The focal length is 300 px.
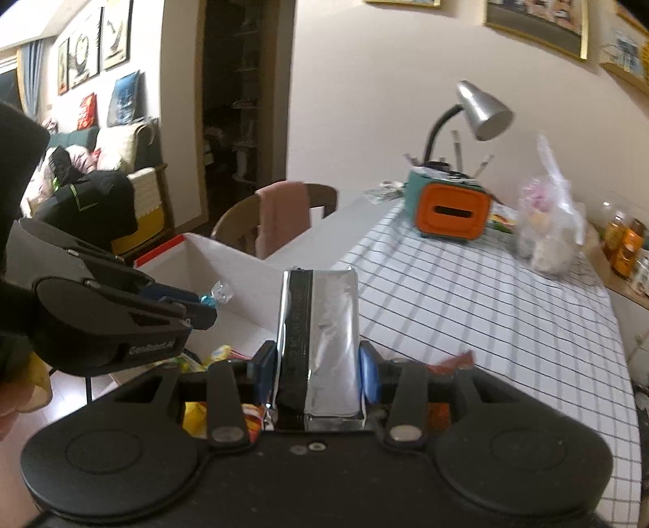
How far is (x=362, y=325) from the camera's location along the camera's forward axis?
1.447 feet

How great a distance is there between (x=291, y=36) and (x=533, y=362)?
2.95 meters

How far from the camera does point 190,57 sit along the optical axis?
1.48m

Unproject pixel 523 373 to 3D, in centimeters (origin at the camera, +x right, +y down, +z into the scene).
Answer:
(30.9, 14.5, 36.6)

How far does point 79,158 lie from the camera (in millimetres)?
1520

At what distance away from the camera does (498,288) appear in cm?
54.1

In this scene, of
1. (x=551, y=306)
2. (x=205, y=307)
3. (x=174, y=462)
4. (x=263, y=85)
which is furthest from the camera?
(x=263, y=85)

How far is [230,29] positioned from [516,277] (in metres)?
3.26

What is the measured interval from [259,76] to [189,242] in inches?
103.31

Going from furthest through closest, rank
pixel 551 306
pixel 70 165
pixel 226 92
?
pixel 226 92
pixel 70 165
pixel 551 306

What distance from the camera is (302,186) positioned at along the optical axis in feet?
2.67

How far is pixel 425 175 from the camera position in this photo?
24.56 inches

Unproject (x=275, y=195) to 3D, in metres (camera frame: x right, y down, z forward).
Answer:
(-0.114, -0.214, 0.768)

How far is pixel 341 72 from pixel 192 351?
1087 mm

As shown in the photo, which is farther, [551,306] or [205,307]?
[551,306]

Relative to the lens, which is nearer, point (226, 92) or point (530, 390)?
point (530, 390)

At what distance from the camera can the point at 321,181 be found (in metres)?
1.25

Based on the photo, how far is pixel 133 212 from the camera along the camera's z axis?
1.47m

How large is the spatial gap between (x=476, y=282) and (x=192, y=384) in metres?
0.59

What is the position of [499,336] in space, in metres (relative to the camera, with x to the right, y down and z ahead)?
(0.298, 0.098, 0.430)

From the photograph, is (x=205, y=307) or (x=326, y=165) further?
(x=326, y=165)

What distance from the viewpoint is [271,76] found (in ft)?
7.35

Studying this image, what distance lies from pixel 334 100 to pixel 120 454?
4.046 feet
